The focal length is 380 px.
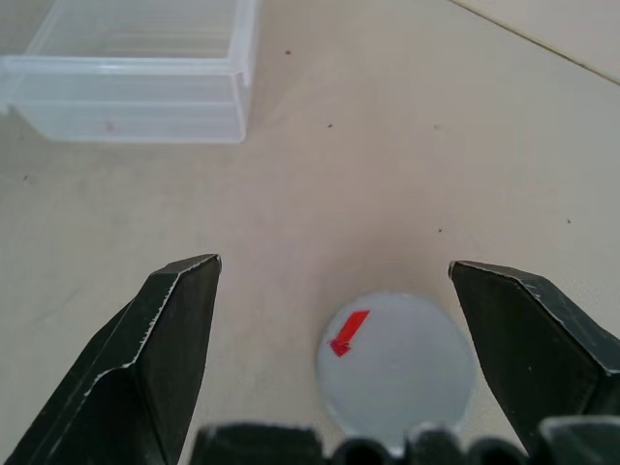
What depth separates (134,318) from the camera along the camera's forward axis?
0.065 metres

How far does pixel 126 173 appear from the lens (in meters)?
0.183

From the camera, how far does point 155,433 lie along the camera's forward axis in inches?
2.49

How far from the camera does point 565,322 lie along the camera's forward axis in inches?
2.55

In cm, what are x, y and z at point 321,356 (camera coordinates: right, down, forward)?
(0.5, 4.5, 13.9)

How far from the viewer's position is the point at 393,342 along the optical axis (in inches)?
5.54

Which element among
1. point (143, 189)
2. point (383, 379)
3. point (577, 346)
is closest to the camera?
point (577, 346)

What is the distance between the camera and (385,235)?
16.5 cm

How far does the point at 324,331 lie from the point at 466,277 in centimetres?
6.4

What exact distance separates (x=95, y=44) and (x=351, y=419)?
242 millimetres

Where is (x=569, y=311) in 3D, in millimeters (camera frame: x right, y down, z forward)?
(47, 14, 67)

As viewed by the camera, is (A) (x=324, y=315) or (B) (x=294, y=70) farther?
(B) (x=294, y=70)

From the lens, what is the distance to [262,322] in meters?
0.146

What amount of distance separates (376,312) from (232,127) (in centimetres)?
11.0

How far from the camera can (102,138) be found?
0.632 ft

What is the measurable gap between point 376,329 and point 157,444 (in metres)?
0.095

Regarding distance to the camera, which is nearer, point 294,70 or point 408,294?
point 408,294

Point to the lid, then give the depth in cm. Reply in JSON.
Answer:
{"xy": [397, 362], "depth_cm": 13.7}
